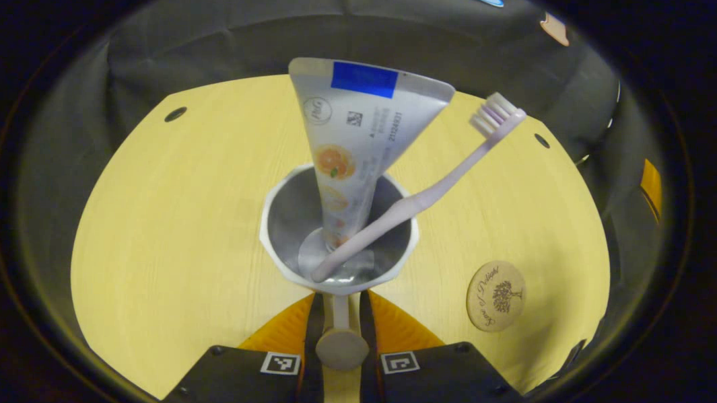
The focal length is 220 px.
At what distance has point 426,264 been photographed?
0.661 ft

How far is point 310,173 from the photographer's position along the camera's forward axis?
117mm

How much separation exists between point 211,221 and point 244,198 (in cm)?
4.9

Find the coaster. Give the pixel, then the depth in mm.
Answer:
[495,295], 184 mm

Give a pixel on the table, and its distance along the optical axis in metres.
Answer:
(180, 229), 0.182 metres

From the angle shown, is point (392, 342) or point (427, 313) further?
point (427, 313)

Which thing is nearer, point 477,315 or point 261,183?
point 477,315

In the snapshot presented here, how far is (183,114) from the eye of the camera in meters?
0.299

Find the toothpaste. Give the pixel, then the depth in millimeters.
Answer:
(355, 128), 68 millimeters

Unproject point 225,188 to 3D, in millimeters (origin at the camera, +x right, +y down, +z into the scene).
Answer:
(-156, -20, 220)

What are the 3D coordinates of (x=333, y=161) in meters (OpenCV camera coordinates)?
(-0.009, -0.017, 0.081)

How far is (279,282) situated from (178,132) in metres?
0.351

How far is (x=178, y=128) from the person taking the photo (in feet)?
0.897

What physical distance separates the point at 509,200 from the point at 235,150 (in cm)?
40.0

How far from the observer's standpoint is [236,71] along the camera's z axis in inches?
15.72

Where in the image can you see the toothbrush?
(432,193)

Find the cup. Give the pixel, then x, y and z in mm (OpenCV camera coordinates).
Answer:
[287, 212], at (-41, 7, 122)

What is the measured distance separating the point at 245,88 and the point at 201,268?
0.409 m

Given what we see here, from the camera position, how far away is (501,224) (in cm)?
23.9

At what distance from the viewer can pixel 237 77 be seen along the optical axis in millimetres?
417

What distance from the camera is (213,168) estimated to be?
232mm

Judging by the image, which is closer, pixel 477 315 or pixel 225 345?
pixel 225 345
